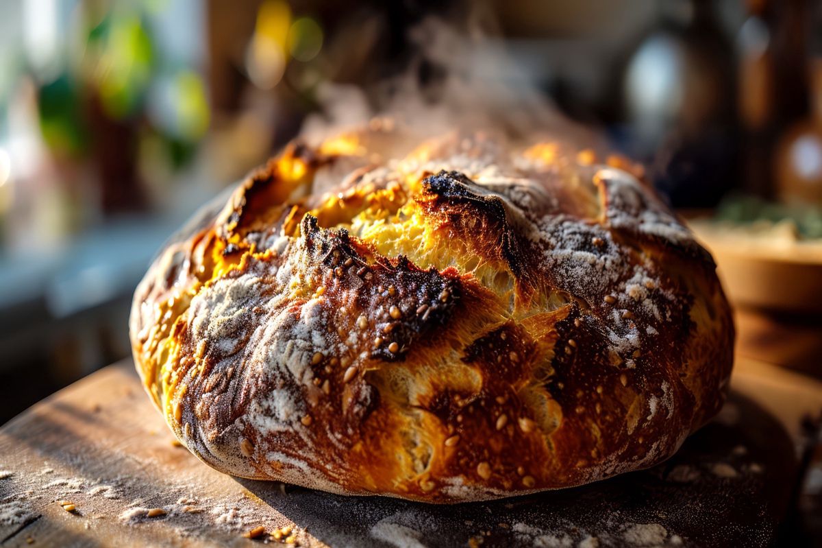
What length does the golden brown crust have?
[1] 22.0 centimeters
[2] 36.1 centimeters
Answer: 1
